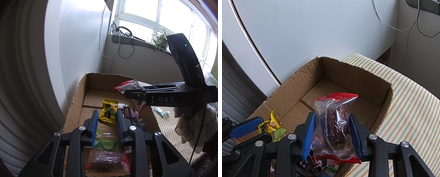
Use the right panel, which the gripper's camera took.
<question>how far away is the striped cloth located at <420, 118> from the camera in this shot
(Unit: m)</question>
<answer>0.153 m</answer>
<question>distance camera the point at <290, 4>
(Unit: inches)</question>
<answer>5.5 in</answer>
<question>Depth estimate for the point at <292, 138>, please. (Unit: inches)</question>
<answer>2.9 in</answer>
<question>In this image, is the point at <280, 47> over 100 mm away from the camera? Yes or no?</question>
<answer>yes</answer>
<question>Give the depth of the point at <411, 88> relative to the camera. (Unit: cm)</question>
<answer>19.6 cm</answer>
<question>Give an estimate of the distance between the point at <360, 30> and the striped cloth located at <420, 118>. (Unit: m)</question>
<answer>0.282 m</answer>
